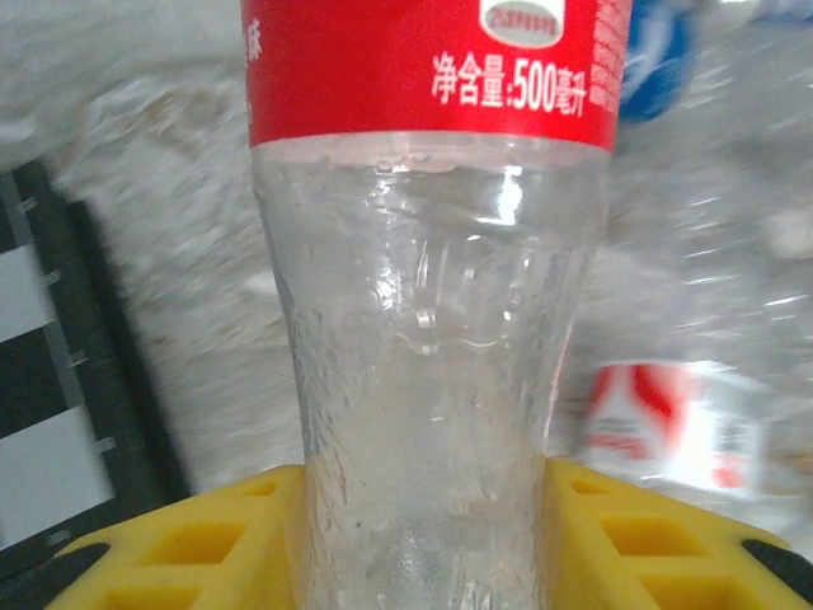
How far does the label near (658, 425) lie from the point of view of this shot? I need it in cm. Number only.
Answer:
20.4
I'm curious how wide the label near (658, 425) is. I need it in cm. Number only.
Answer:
4.7
